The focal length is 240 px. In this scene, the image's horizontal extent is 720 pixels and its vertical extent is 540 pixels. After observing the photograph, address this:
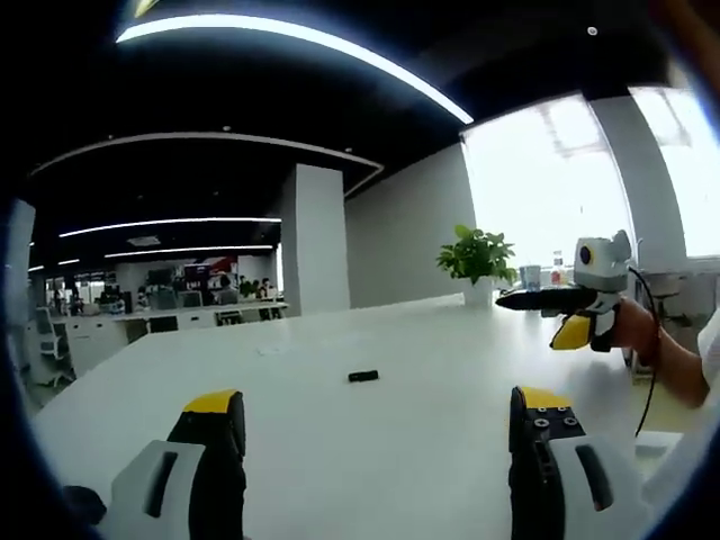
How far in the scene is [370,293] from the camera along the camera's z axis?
3813 mm

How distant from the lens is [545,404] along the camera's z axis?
0.239ft

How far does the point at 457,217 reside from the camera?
8.298 feet

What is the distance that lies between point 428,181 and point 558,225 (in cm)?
172.1

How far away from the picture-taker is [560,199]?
160.3cm

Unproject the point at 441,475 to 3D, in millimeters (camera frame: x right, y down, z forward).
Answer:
(45, 122, 108)

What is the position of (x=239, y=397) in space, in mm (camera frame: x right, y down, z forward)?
(-61, 53, 88)

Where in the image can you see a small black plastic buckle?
(362, 376)

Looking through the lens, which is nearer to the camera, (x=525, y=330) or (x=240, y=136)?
(x=525, y=330)

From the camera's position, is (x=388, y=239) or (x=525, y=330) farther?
(x=388, y=239)

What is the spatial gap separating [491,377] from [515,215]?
91.75 inches

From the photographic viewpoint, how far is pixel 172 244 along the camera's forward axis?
13.980 ft

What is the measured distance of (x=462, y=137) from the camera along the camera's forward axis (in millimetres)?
2346

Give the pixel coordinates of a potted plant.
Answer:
(477, 257)

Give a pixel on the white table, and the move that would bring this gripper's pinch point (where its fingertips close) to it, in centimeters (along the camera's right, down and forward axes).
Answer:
[428,428], offset (5.1, 7.3, 4.5)

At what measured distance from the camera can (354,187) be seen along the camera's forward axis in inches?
148.40

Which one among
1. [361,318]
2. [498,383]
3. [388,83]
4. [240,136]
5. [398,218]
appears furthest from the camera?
[398,218]

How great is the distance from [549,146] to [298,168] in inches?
121.95

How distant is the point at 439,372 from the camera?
1.011 feet

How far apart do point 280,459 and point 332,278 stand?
300.9 centimetres
